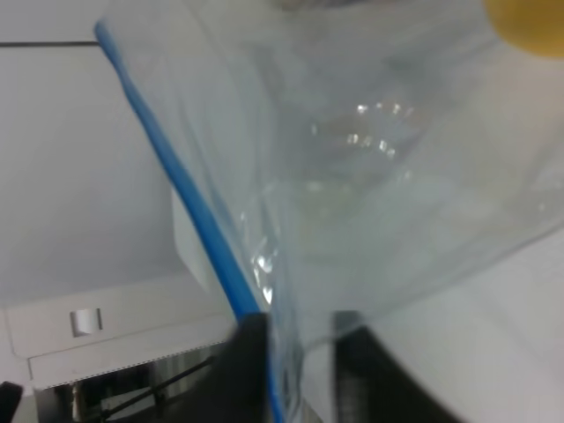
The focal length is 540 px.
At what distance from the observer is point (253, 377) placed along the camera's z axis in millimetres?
89

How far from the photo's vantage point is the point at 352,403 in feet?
0.296

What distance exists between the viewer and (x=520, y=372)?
0.832ft

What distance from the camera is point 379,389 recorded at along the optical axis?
8.5 centimetres

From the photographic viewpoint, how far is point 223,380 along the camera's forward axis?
0.288 feet

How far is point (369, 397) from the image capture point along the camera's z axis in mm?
84

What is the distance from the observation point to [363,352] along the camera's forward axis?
0.097 meters

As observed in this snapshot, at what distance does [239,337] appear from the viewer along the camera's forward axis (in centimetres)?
10.2
